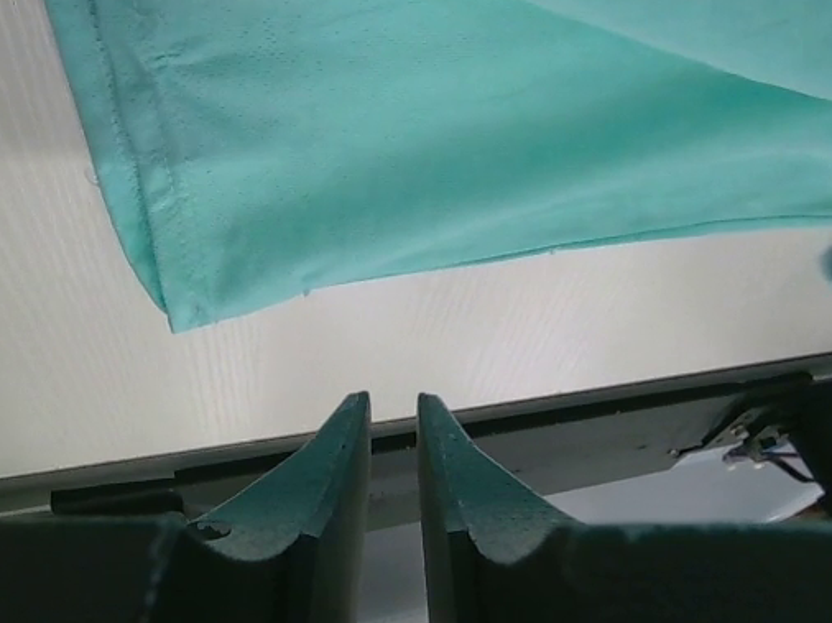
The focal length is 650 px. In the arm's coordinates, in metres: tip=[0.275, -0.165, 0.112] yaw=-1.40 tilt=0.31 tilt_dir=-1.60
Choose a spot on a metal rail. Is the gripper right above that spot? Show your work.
Metal rail: pixel (609, 419)
Spot straight below the gripper: (306, 163)
Offset right in the picture ≈ 0.181 m
Offset up in the picture ≈ -0.269 m
Picture right, in the arm's axes = (cos(yaw), sin(yaw)) = (cos(-1.40), sin(-1.40)) = (0.170, -0.985)
Picture up, in the arm's axes = (-sin(yaw), cos(yaw)) = (0.985, 0.170)
Move = offset right × picture right + offset up × picture up = 0.181 × (0.170, -0.985) + (-0.269) × (0.985, 0.170) = (-0.234, -0.224) m
New position = tip + move = (0.275, -0.165) + (-0.234, -0.224) = (0.041, -0.389) m
Distance to move = √((-0.234)² + (-0.224)²) = 0.324 m
Lined up (within 0.02 m)? 0.324 ≥ 0.02, so no
